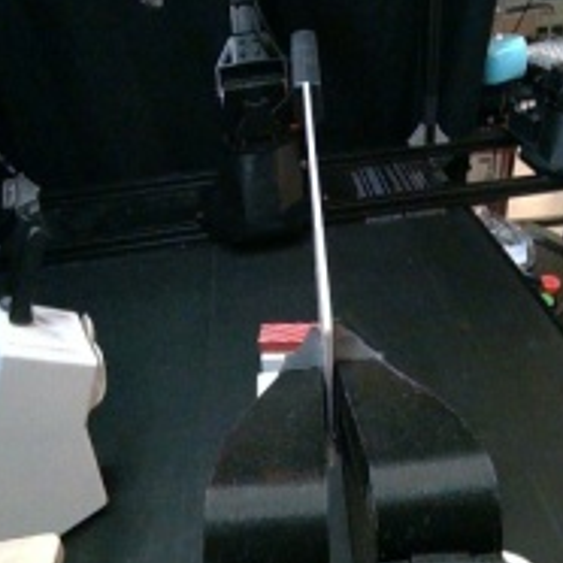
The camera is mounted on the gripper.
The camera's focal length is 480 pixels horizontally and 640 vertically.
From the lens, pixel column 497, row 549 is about 7 cm away.
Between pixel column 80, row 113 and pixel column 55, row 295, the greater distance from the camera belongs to pixel column 80, row 113.
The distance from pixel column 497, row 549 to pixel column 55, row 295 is 61 cm.
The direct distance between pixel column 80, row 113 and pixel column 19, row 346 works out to 52 cm.
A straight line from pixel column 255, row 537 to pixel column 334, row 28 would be 75 cm long.
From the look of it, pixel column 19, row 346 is 30 cm from the camera.
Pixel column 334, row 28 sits 74 cm from the camera.
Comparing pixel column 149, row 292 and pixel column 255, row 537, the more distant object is pixel column 149, row 292.
